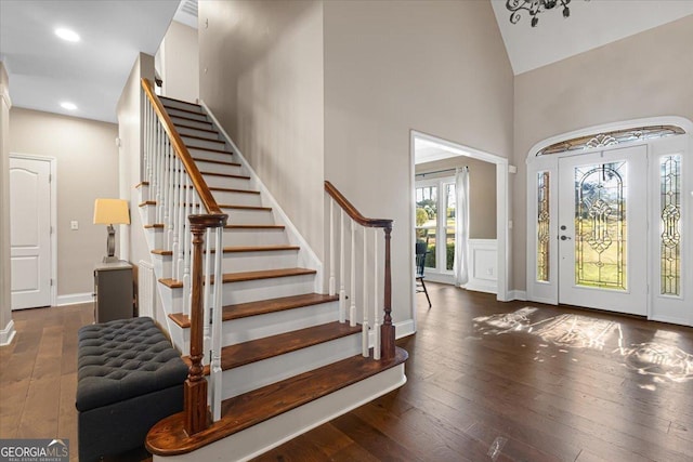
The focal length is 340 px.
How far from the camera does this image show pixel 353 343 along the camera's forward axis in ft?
8.19

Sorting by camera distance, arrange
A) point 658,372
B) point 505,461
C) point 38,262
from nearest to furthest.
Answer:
1. point 505,461
2. point 658,372
3. point 38,262

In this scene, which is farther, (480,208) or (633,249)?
(480,208)

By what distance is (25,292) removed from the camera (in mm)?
4711

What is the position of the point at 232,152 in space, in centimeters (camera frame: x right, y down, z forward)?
(-144, -100, 433)

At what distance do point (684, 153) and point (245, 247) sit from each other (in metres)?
4.84

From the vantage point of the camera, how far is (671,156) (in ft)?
13.0

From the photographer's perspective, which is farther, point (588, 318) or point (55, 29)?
point (588, 318)

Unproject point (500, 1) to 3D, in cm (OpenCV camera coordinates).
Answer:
(212, -315, 470)

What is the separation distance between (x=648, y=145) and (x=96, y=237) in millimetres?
7620

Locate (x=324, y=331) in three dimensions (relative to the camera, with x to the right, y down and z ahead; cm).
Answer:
(-16, 72, 243)

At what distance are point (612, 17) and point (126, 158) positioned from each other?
20.4ft

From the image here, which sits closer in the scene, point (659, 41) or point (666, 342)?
point (666, 342)

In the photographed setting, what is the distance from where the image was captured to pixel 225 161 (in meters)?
4.16

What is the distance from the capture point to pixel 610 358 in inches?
113

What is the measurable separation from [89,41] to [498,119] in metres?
4.88

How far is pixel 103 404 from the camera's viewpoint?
1527 mm

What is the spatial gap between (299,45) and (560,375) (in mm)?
3483

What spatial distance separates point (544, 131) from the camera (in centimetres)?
493

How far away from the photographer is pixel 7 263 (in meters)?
3.49

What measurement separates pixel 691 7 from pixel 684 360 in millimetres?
3753

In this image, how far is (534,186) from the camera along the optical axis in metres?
5.05

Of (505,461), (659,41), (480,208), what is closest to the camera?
(505,461)
